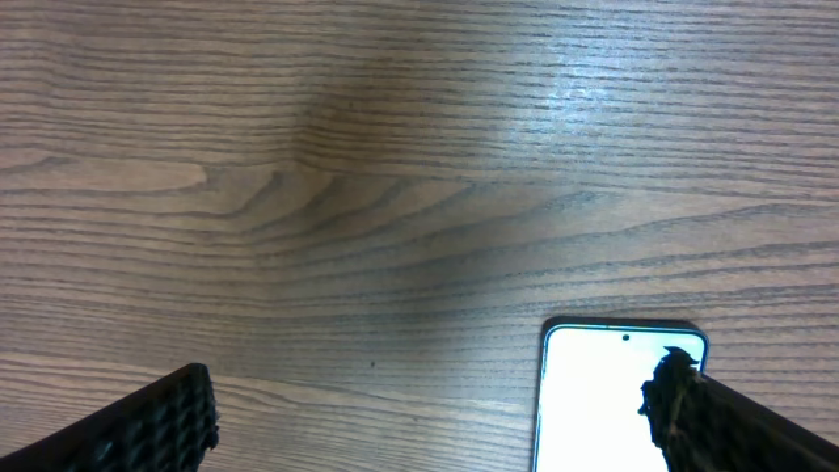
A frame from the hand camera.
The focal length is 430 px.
[INFO] TCP to the phone at x=604, y=353 along tool axis (centimetres): 9
[INFO] the phone at x=604, y=353 side relative to gripper (left/right): right
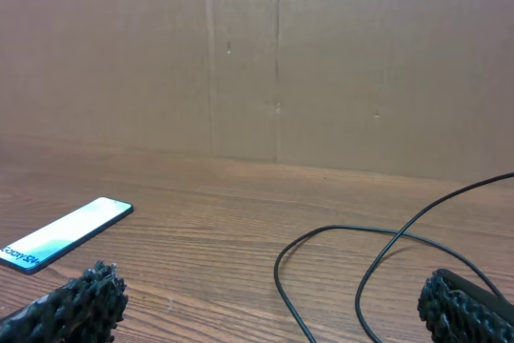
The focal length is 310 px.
[INFO] TCP to the phone at x=38, y=249 along tool axis (centimetres): 23
[INFO] the phone at x=38, y=249 side relative to gripper (left/right): left
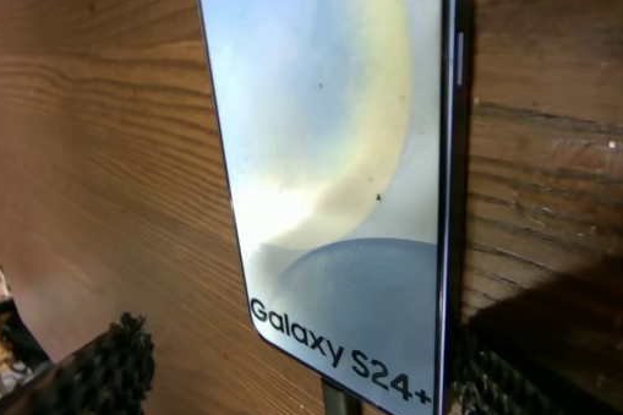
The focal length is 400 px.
[INFO] TCP to the phone at x=339, y=50 along tool axis (centimetres): 2
